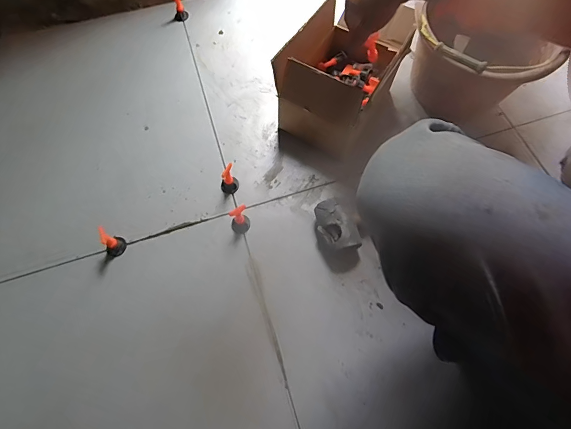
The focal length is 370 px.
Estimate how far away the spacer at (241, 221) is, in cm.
65.2
